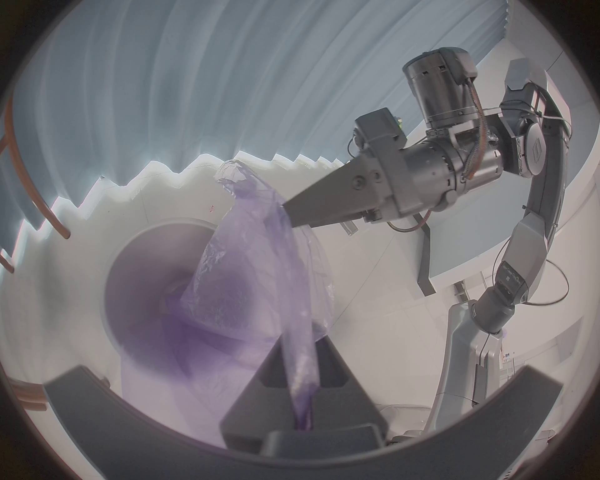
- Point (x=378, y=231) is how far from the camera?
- Approximately 102.4cm
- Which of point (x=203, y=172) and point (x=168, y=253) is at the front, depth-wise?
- Point (x=168, y=253)
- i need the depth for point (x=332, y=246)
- Approximately 71.9cm
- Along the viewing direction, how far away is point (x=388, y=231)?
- Approximately 111.2cm
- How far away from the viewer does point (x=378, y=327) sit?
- Approximately 60.9cm
